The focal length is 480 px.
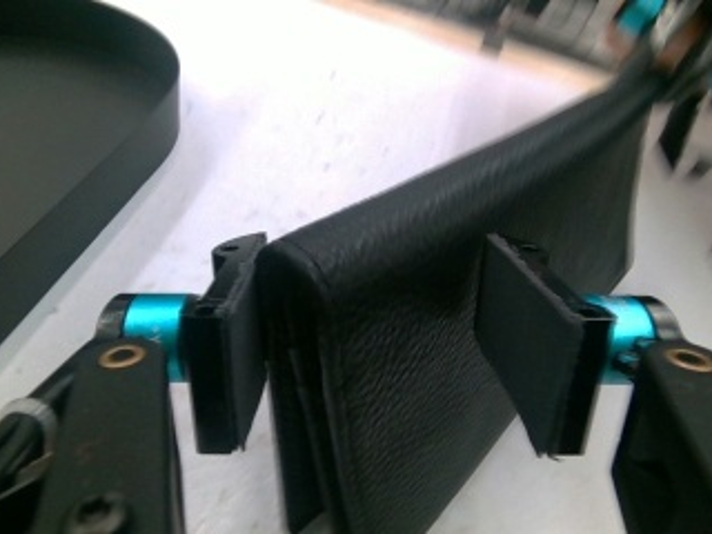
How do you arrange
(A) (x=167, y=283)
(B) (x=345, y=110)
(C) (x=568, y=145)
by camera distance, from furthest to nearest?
(B) (x=345, y=110)
(A) (x=167, y=283)
(C) (x=568, y=145)

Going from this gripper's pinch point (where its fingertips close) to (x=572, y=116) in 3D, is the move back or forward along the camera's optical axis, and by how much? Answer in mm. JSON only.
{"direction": "forward", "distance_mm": 41}

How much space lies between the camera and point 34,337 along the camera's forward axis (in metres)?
0.149

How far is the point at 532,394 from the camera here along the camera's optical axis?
0.084 m

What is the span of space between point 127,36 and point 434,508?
10.42 inches

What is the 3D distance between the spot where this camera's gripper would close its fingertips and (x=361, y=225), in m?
0.027

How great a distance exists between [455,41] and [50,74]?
1.066 ft

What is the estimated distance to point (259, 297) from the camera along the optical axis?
0.090m

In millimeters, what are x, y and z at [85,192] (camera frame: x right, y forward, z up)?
(-95, 164, 26)

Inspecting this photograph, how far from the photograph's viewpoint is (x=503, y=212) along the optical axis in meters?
0.114

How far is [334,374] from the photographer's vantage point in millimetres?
86

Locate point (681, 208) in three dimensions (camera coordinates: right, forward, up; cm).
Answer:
(20.7, 31.6, 3.8)

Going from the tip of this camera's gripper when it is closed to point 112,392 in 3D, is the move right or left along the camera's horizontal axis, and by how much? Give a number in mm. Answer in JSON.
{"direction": "left", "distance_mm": 35}

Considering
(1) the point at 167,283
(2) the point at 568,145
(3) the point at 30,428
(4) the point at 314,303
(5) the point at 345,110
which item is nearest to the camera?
(3) the point at 30,428

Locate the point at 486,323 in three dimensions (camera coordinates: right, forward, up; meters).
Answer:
(0.028, 0.105, -0.012)

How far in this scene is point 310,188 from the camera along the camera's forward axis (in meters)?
0.236

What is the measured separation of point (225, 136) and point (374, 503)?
0.201m

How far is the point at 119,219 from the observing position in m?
0.192

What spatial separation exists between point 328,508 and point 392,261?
0.051m

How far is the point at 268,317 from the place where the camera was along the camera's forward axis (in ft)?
0.294

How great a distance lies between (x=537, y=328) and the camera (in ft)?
0.275

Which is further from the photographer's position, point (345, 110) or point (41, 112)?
point (345, 110)

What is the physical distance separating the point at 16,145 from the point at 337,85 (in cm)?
18.8

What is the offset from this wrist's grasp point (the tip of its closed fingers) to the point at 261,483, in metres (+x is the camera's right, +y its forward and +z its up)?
(-0.031, 0.024, -0.055)

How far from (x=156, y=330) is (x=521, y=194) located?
0.292ft

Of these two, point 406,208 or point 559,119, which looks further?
point 559,119
